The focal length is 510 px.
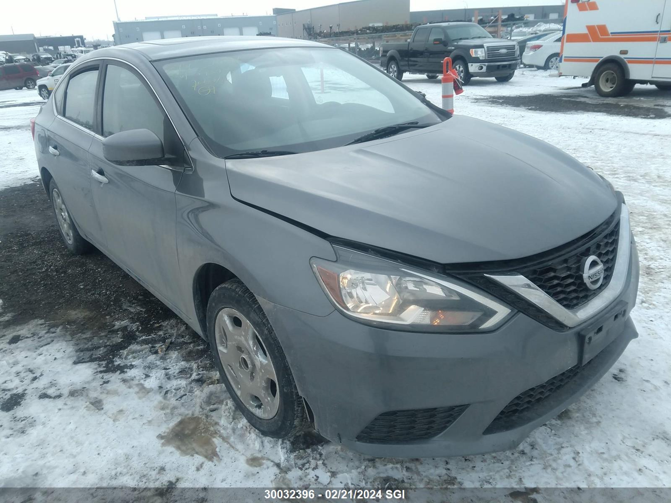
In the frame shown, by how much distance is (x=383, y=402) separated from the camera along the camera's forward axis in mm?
1665

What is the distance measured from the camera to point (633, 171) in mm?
5547

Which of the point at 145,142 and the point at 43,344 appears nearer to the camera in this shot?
the point at 145,142

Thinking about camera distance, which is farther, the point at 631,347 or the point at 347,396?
the point at 631,347

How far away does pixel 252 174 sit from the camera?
2104 millimetres

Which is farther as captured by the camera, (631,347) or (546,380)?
(631,347)

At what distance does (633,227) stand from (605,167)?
1.95 metres

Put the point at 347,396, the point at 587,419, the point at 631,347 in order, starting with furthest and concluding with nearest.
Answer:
the point at 631,347 > the point at 587,419 > the point at 347,396

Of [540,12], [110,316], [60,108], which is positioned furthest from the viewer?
[540,12]

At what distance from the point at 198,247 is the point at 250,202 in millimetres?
372

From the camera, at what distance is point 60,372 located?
2795mm

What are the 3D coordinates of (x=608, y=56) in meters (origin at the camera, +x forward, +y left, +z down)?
(11.22, -6.01, -4.29)

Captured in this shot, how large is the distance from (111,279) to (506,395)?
328cm

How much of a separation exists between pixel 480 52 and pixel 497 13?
29503mm

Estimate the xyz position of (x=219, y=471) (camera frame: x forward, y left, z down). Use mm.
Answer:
(2066, 471, 893)

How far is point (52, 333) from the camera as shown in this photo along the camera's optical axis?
3.23 meters

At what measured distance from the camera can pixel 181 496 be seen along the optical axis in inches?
77.7

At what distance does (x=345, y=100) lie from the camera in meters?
2.93

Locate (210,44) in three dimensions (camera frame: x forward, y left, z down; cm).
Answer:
(301, 74, -122)

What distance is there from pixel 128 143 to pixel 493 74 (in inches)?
569

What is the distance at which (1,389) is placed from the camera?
106 inches

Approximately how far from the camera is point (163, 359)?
285 cm

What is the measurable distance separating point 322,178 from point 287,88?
3.43 ft
